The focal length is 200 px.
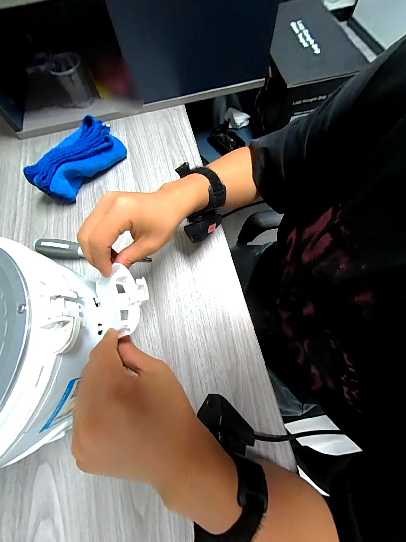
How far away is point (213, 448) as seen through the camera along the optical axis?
16.4cm

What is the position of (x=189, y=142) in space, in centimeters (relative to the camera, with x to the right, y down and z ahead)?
(-3.0, -28.5, 45.0)

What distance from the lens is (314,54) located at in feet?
1.477

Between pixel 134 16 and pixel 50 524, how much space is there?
78.7 centimetres

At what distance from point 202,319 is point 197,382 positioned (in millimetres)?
91

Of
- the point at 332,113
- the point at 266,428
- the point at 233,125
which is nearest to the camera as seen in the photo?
the point at 332,113

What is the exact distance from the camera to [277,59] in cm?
44.3

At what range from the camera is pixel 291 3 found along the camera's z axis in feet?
1.613

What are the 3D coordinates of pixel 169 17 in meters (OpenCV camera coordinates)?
(-0.062, -0.470, 0.375)

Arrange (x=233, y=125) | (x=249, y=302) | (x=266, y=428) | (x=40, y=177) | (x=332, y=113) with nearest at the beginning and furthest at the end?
(x=332, y=113)
(x=266, y=428)
(x=40, y=177)
(x=249, y=302)
(x=233, y=125)

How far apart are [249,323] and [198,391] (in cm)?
12.7

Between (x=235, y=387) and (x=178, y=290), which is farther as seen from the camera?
(x=178, y=290)

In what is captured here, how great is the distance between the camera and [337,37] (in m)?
0.452

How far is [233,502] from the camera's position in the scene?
15.3 cm

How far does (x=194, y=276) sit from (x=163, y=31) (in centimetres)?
48.5

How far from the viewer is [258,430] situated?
0.277 meters

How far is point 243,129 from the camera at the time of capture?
0.582 m

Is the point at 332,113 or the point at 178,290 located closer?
the point at 332,113

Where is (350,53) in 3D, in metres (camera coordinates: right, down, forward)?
(0.310, -0.459, 0.426)

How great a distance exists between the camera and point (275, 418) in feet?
0.931

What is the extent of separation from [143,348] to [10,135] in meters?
0.595

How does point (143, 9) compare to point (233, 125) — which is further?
point (233, 125)

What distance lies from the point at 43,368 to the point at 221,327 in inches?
9.00
